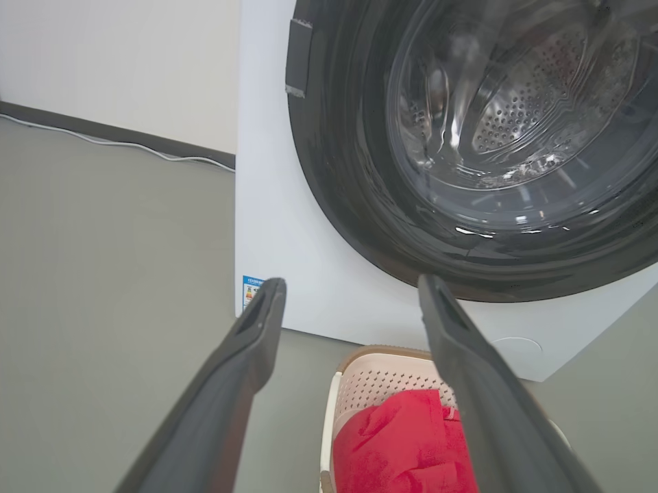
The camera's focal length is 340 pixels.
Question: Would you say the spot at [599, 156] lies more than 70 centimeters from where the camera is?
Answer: no

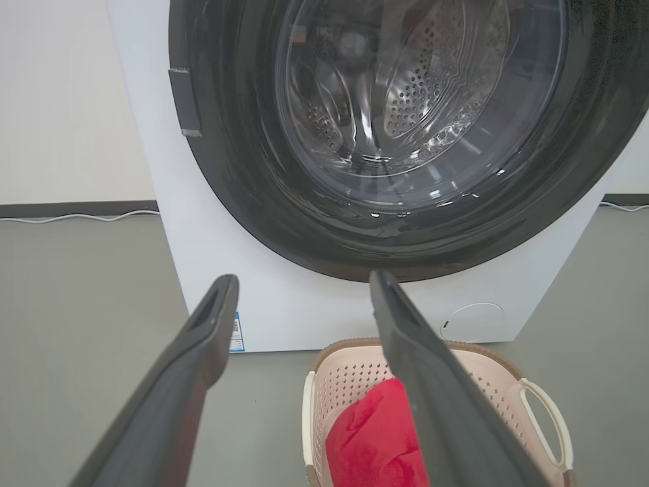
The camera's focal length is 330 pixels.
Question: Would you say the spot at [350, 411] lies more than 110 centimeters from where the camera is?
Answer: no

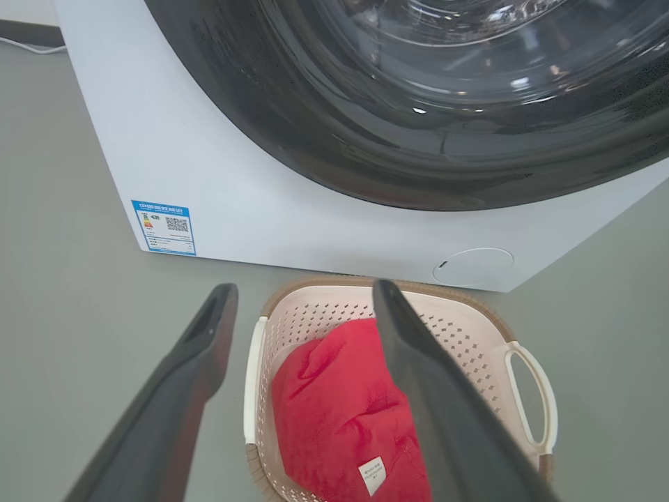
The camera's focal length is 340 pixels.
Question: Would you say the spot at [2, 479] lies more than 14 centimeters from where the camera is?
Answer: yes

